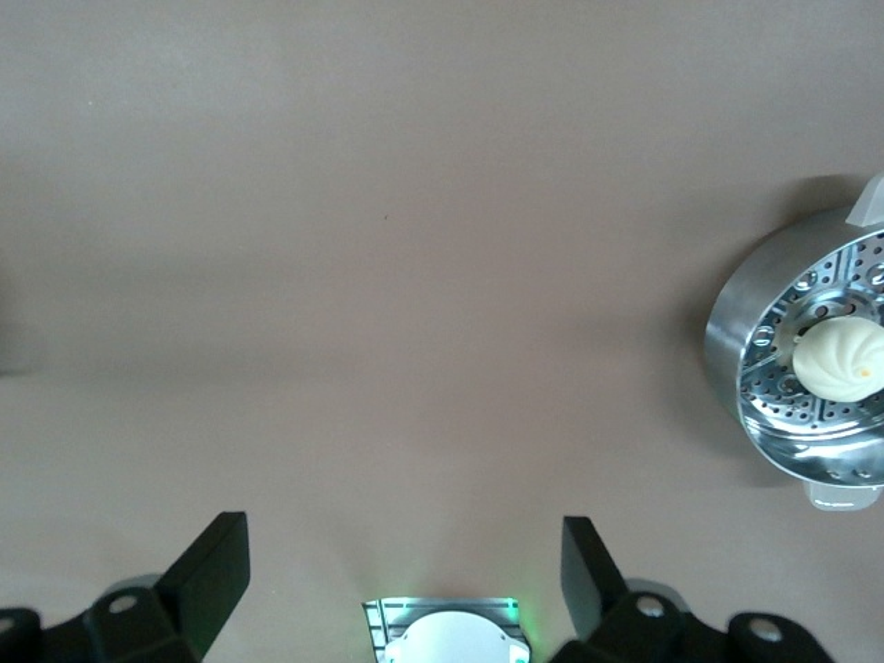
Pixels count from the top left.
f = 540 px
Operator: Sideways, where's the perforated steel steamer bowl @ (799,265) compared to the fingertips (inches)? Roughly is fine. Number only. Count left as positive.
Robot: -11
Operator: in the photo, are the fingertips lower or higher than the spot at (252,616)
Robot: higher
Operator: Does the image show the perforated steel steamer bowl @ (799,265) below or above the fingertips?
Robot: above
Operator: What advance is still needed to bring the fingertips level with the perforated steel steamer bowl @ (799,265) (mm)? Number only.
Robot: 252
